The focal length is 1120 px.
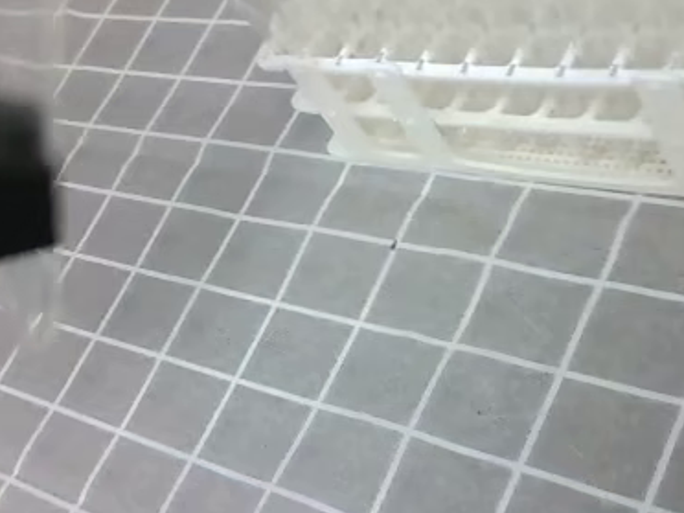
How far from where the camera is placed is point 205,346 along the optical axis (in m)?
0.494

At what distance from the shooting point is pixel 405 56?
1.432 feet

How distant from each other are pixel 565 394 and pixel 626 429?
0.027 metres

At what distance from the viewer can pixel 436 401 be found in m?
0.422

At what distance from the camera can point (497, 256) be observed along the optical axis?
1.464 ft

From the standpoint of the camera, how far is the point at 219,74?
59.9 centimetres

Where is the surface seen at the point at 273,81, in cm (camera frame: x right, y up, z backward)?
(-3.5, 8.8, -57.4)

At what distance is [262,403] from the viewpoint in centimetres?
46.2

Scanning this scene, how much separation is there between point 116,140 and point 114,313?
0.118 metres

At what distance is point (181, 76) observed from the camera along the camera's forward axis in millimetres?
615

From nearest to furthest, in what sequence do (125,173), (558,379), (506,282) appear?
(558,379), (506,282), (125,173)

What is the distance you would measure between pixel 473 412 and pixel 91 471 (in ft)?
0.588

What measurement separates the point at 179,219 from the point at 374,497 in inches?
7.78

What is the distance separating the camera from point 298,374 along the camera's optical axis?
0.462 metres

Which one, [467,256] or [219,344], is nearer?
[467,256]

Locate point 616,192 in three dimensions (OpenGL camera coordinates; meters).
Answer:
(0.106, 0.025, -0.436)

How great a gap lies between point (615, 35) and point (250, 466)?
21.3 centimetres

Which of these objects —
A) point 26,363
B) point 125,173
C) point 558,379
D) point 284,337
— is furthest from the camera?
point 125,173

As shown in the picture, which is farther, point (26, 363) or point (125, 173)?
point (125, 173)

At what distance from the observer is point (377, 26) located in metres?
0.455

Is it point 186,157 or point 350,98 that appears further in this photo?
point 186,157

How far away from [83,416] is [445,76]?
22.7 centimetres

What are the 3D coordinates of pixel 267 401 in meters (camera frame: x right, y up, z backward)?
(-0.031, -0.060, -0.461)
